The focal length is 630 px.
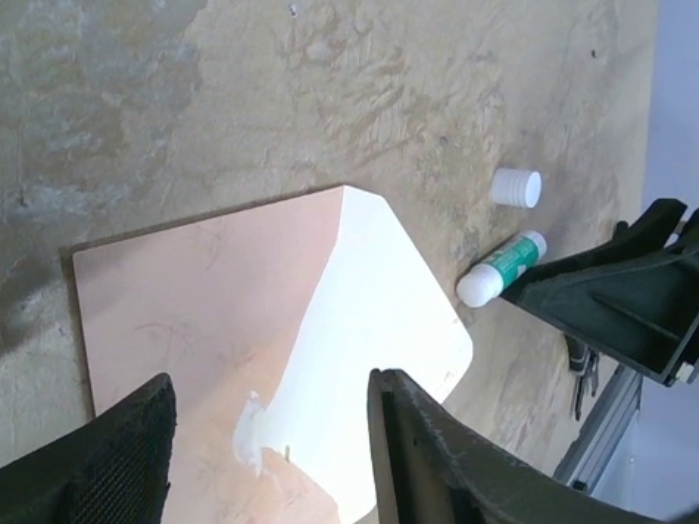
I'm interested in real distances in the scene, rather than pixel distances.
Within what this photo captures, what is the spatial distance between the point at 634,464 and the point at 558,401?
0.365 metres

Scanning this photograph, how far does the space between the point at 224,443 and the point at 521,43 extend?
10.35 inches

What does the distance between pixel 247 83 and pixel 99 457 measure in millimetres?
137

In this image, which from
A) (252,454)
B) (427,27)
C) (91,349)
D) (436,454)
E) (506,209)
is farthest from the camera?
(506,209)

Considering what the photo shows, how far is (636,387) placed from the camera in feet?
2.470

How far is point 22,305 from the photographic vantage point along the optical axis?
0.491 feet

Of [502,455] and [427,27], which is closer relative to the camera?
[502,455]

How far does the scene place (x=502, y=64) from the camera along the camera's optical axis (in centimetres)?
33.5

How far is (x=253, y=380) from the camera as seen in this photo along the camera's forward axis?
0.723 feet

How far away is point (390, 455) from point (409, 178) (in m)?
0.183

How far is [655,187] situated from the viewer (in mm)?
645

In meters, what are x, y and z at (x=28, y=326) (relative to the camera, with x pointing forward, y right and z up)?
(0.152, -0.080, -0.016)

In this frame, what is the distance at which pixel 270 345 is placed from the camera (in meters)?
0.224

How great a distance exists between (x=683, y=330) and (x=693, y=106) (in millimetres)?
350

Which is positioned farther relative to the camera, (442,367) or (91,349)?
(442,367)

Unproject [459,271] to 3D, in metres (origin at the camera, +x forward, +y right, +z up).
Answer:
(0.337, 0.057, -0.005)

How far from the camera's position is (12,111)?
140 mm

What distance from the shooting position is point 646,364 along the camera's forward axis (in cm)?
33.4

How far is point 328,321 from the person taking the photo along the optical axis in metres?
0.251

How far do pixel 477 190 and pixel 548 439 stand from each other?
11.24 inches

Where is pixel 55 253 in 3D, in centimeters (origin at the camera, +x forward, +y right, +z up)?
(15.4, -7.4, 0.2)

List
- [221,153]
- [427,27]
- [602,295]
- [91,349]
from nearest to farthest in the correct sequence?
[91,349], [221,153], [427,27], [602,295]

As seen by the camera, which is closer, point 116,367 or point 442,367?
point 116,367
